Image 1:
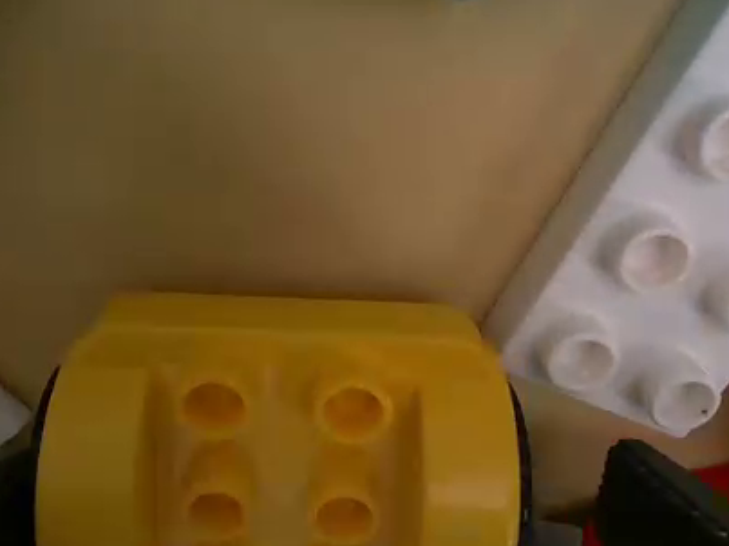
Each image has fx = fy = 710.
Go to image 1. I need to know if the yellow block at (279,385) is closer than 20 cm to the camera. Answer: Yes
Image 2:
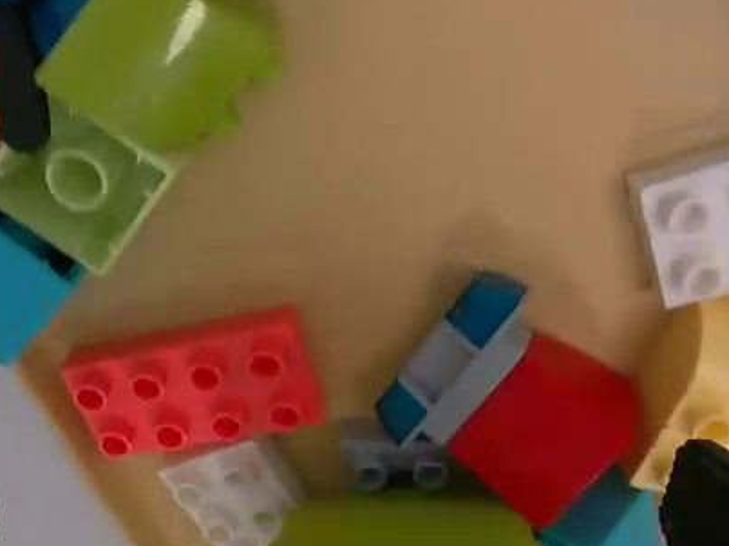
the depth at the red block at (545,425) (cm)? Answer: 16.9 cm
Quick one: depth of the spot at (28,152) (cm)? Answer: 14.7 cm
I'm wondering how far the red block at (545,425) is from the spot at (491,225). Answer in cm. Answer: 4.8 cm
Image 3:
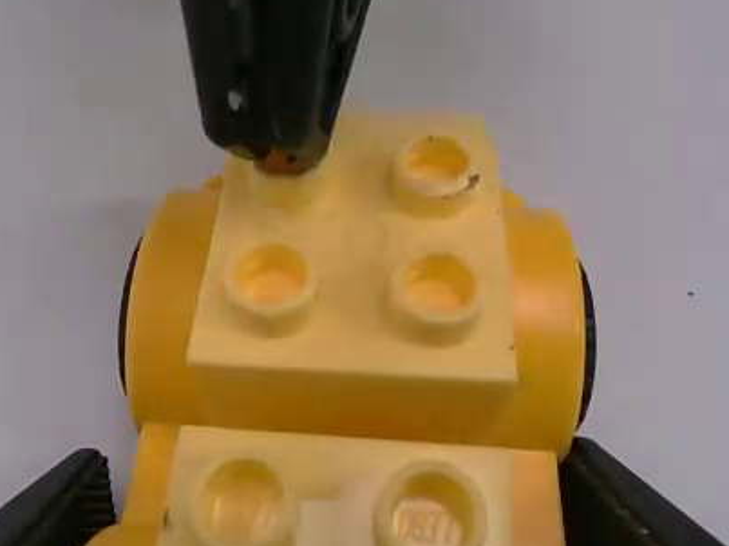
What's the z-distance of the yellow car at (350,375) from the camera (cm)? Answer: 7.0 cm
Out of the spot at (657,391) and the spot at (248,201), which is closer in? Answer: The spot at (248,201)
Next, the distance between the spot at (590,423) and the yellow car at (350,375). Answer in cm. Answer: 6.1 cm
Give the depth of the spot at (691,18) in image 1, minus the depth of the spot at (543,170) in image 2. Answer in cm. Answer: -8.1 cm
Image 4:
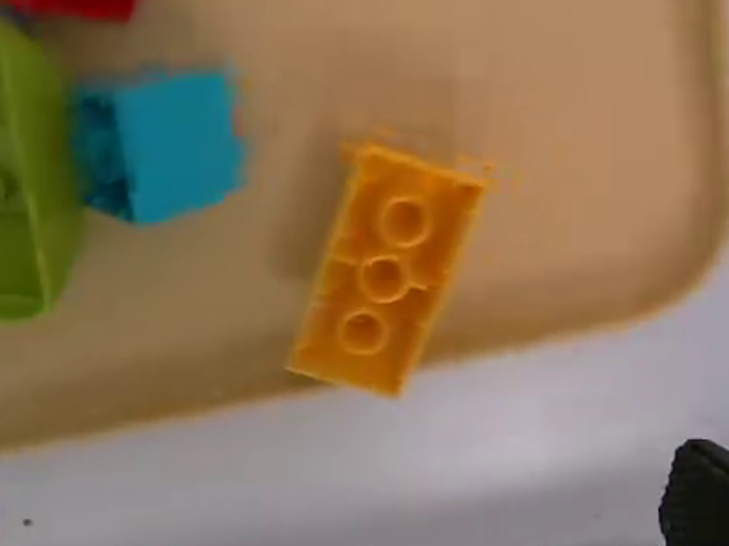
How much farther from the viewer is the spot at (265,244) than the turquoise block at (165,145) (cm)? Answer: 3.6 cm
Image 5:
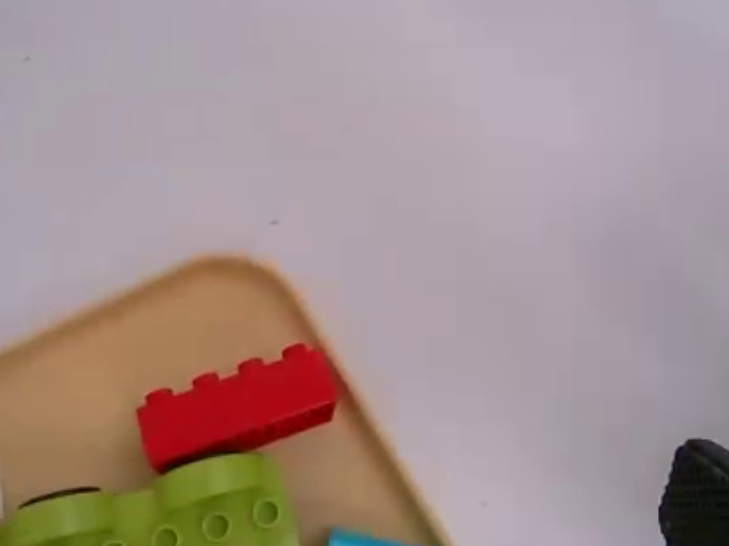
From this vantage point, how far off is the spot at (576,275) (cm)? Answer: 30.4 cm
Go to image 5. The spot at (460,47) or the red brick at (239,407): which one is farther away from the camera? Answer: The spot at (460,47)
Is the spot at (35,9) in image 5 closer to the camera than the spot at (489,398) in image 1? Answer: No
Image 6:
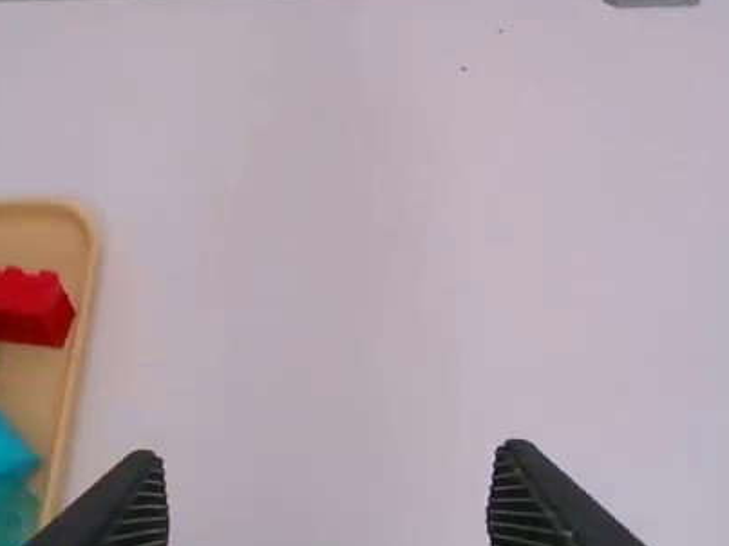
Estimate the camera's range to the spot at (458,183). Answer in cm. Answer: 38.0 cm
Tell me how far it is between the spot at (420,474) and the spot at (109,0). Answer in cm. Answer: 37.3 cm
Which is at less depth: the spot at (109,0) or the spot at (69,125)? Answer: The spot at (69,125)
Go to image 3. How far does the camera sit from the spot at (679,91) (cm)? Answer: 15.6 cm
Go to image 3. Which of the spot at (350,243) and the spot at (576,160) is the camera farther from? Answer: The spot at (576,160)
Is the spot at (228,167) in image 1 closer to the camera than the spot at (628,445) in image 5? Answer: Yes
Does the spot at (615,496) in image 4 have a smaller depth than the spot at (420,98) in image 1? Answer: No
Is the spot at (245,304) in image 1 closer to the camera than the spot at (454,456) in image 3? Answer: No
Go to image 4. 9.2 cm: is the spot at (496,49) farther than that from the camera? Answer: Yes
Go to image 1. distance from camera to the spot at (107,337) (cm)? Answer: 8.3 cm
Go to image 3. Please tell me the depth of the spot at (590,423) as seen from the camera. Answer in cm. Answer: 11.6 cm
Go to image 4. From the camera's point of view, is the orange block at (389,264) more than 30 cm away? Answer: No
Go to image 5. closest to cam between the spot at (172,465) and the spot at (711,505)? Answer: The spot at (711,505)
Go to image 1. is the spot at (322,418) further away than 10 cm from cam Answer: No
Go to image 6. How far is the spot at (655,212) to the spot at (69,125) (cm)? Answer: 32.6 cm
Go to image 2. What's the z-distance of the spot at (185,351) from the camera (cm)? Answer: 18.4 cm
